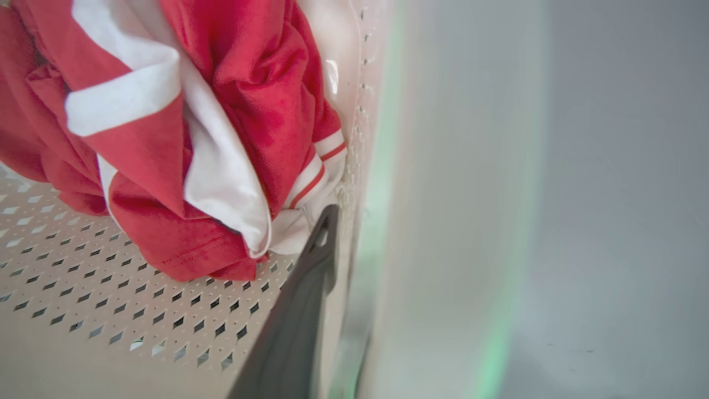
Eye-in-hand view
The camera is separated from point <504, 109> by 253 millimeters.
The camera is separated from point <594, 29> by 226 millimeters.
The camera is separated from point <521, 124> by 256 millimeters.
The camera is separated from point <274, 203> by 161 millimeters.
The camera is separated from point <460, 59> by 238 millimeters.
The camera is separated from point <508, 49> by 240 millimeters.
